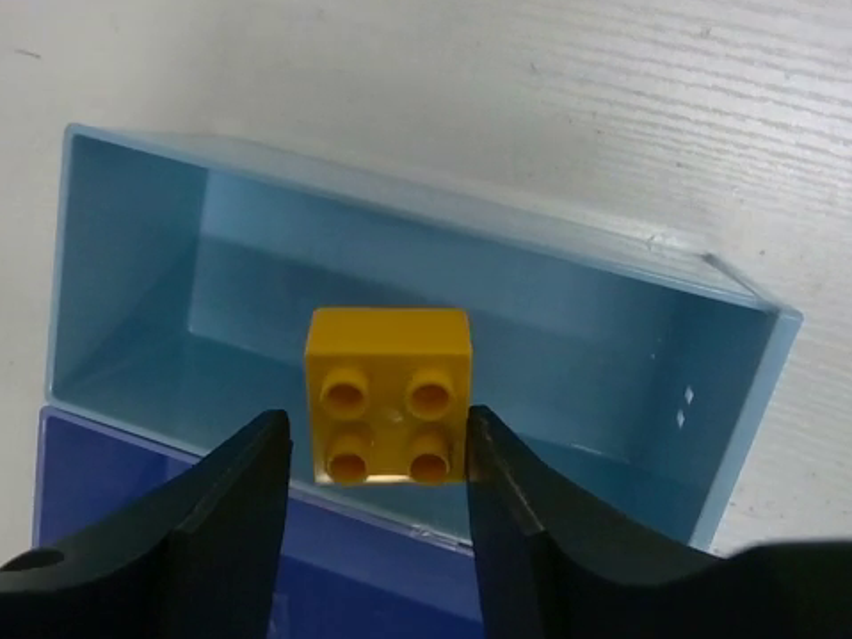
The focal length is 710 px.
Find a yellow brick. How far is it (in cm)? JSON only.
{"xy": [388, 369], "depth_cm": 13.5}
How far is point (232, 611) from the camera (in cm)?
9.5
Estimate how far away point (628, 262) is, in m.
0.15
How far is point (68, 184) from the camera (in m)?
0.17
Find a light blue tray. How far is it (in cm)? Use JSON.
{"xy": [634, 360], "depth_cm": 21.4}
